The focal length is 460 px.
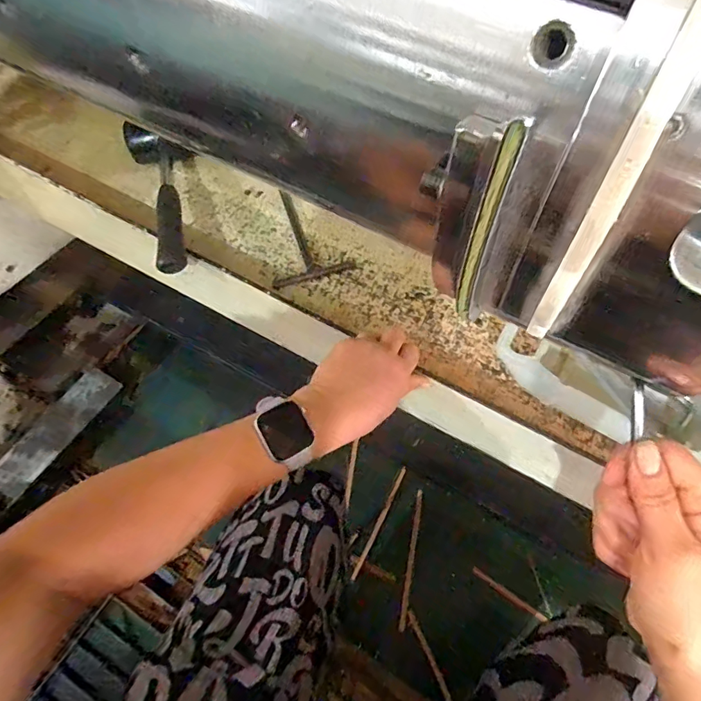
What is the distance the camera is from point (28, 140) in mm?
793

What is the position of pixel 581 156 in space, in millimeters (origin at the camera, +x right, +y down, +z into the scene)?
(76, -63, 141)

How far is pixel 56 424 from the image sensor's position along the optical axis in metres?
0.90

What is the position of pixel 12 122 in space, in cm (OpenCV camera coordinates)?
(-51.1, -35.1, 75.5)

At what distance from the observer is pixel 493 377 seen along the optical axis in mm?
496

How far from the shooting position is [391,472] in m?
0.83

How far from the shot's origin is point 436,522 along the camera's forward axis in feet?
2.67

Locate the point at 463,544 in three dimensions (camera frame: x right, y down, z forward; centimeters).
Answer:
(19.9, 33.1, 79.6)

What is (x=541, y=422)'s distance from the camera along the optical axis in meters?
0.47

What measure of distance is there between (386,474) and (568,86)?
29.69 inches

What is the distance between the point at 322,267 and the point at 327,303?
0.176 ft

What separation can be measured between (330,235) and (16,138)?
0.57 meters

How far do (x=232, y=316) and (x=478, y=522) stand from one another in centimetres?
55.4

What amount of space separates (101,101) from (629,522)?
89.3 cm

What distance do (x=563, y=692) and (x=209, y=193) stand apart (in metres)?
0.70

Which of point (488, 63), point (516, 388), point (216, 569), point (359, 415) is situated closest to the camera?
point (488, 63)

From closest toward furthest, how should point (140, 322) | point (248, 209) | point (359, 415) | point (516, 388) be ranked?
point (359, 415) → point (516, 388) → point (248, 209) → point (140, 322)

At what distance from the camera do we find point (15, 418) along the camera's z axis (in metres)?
0.88

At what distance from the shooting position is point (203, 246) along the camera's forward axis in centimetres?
59.9

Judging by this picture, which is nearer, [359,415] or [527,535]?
[359,415]

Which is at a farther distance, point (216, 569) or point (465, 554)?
point (465, 554)

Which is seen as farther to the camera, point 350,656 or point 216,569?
point 350,656

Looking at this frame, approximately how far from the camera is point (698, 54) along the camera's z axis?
0.370ft
